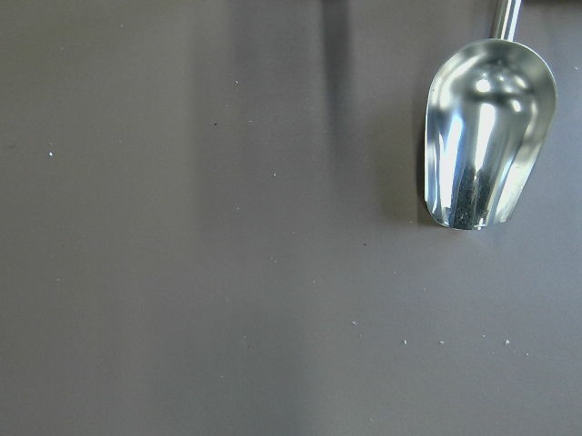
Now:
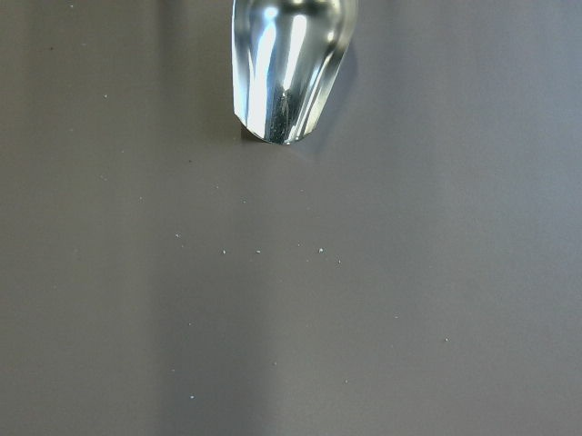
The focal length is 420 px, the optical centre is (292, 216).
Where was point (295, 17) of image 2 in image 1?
[481, 106]
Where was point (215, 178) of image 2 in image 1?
[392, 263]
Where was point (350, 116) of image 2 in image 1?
[530, 203]
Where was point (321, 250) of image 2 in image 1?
[507, 342]
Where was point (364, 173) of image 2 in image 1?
[548, 261]
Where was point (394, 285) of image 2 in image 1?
out of view
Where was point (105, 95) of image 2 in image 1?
[274, 174]
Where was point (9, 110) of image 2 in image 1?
[170, 185]
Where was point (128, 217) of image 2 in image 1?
[300, 302]
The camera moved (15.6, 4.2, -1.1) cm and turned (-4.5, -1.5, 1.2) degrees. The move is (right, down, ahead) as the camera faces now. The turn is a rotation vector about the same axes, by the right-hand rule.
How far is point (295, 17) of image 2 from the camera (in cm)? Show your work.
Match in image 1: (481, 106)
Lens distortion: small
With the camera's turn undone = (481, 106) rotated by (4.5, 1.5, -1.2) degrees = (496, 64)
Disparity in x = 496 - 295 = 201 px
Pixels from centre = 496 - 292 = 204 px
Depth = (focal length * move right - pixels from centre * move ahead) / disparity = (420 * 15.6 - 204 * (-1.1)) / 201 = (6552 - (-224.4)) / 201 = 6776.4 / 201 = 33.7 cm
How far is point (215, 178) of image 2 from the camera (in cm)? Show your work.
Match in image 1: (392, 263)
Lens distortion: small
With the camera's turn undone = (392, 263) rotated by (4.5, 1.5, -1.2) degrees = (404, 228)
Disparity in x = 404 - 215 = 189 px
Pixels from centre = 404 - 292 = 112 px
Depth = (focal length * move right - pixels from centre * move ahead) / disparity = (420 * 15.6 - 112 * (-1.1)) / 189 = (6552 - (-123.2)) / 189 = 6675.2 / 189 = 35.3 cm
